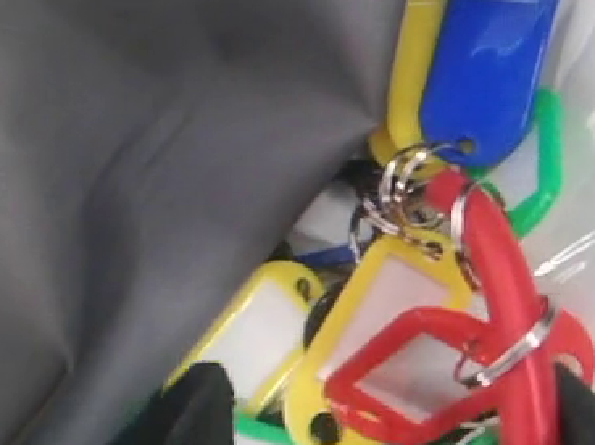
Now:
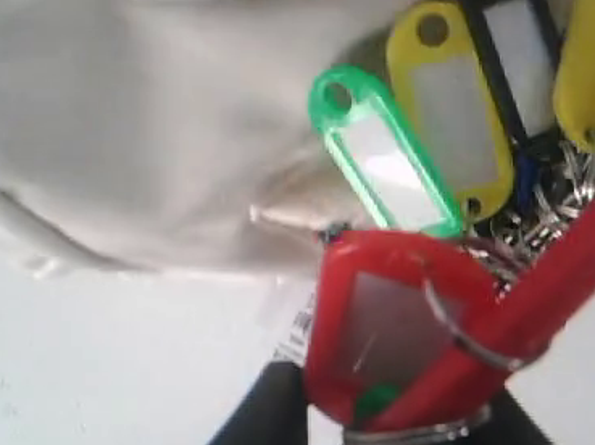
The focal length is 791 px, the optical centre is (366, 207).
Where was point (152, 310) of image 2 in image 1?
out of view
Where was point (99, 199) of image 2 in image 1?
out of view
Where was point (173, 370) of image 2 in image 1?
out of view
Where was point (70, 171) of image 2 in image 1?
out of view
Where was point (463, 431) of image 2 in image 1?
on the gripper
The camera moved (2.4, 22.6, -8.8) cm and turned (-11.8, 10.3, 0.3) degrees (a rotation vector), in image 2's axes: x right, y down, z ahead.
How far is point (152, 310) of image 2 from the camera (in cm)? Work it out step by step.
In image 1: out of view, so can't triangulate
Estimated depth ≈ 38.0 cm
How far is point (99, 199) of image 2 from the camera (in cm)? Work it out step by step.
In image 1: out of view, so can't triangulate
Estimated depth ≈ 17.3 cm
